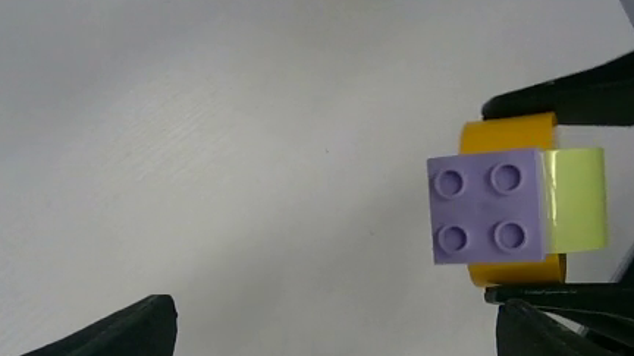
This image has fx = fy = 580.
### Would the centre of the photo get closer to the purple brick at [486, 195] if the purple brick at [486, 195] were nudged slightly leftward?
Yes

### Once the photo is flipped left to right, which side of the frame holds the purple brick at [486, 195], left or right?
Left

